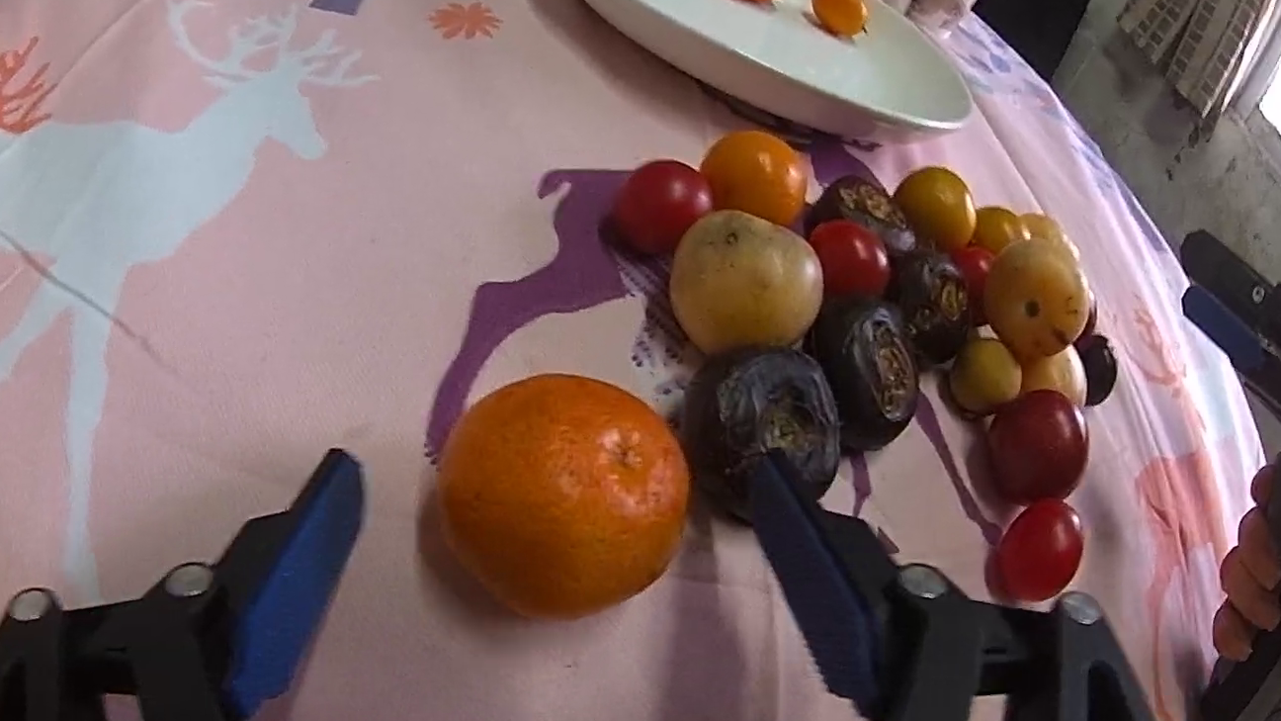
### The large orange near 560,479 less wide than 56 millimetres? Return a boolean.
True

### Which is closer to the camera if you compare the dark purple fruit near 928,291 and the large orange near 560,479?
The large orange is closer.

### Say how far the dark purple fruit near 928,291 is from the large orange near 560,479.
roughly 144 millimetres

